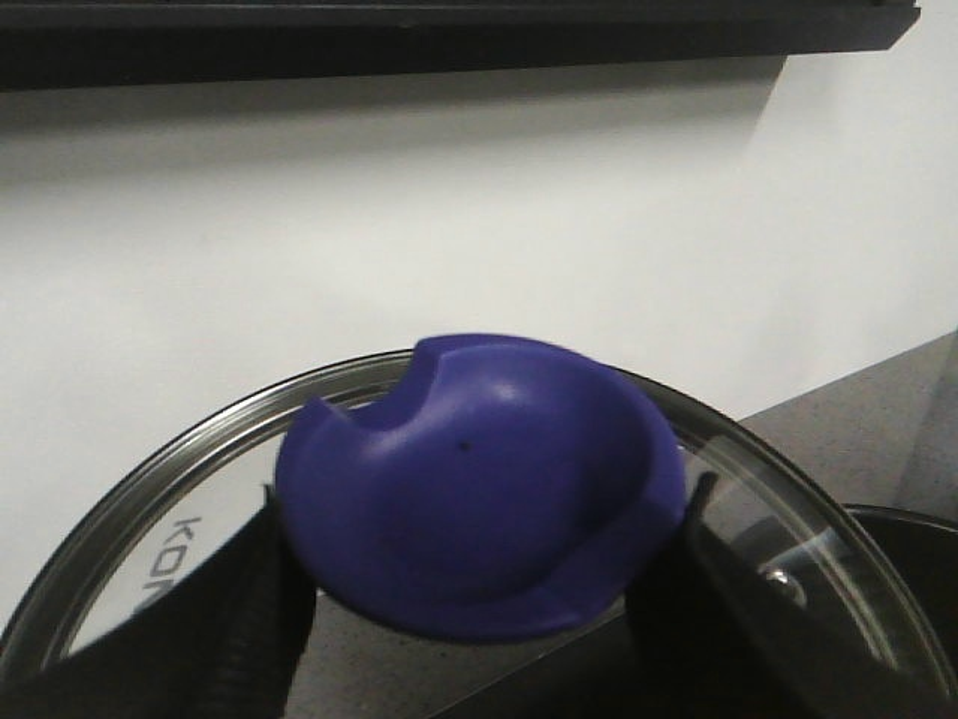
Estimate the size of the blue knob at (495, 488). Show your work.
Physical size ≈ 5.7 cm
Edge pixels: (276, 488), (683, 488)
Size in the image = 683 - 276 = 407 px
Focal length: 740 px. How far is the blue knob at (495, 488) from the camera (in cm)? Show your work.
Depth = focal length * physical size / size in the image = 740 * 5.7 / 407 = 10.4 cm
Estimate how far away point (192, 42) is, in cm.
22.6
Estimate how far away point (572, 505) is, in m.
0.112
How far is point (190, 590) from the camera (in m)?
0.080
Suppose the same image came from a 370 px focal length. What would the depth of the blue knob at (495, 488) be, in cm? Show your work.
Depth = focal length * physical size / size in the image = 370 * 5.7 / 407 = 5.2 cm
